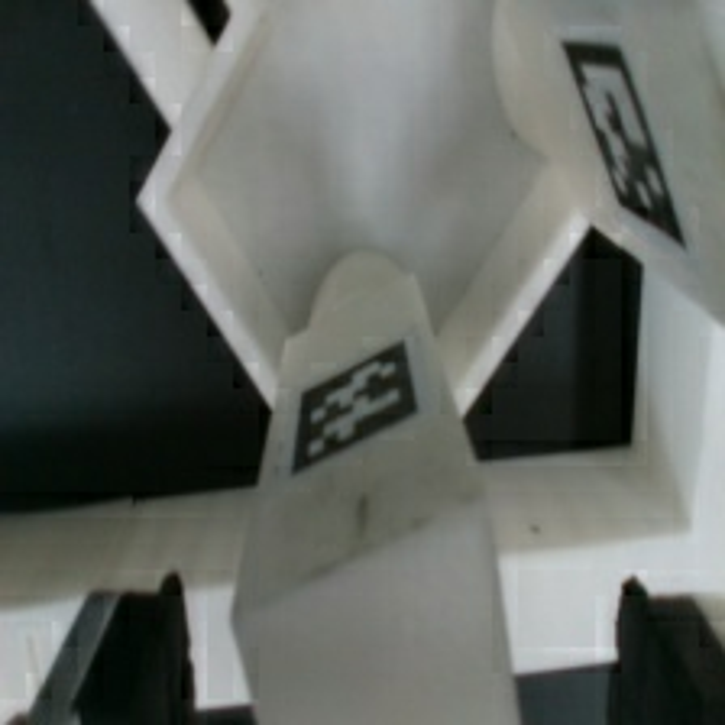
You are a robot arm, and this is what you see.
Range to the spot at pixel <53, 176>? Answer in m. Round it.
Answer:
0.13 m
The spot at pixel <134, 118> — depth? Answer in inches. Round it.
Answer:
5 in
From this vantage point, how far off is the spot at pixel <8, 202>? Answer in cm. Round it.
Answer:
13 cm
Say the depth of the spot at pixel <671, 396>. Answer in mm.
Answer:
134 mm
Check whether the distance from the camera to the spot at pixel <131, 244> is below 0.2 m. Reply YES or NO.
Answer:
YES
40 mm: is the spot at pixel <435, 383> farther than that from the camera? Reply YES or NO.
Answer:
YES
